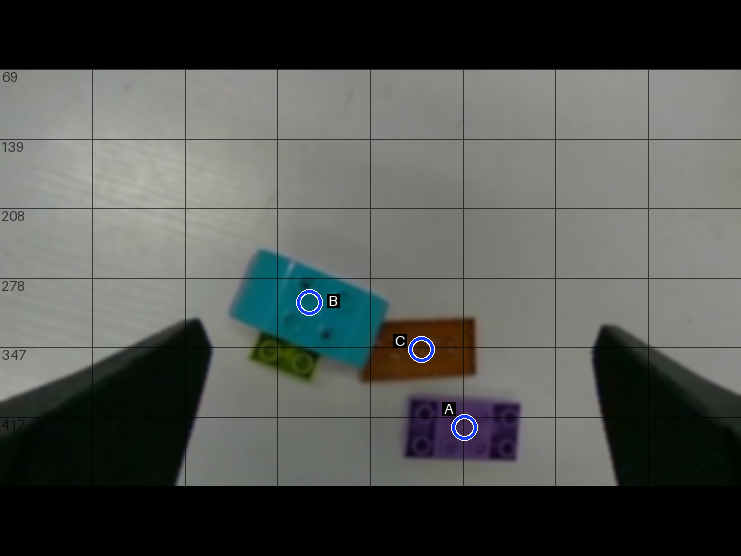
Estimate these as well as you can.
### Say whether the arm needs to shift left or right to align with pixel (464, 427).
right

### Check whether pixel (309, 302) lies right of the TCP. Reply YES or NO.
NO

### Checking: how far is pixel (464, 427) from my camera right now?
0.36 metres

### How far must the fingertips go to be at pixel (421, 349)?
0.22 metres

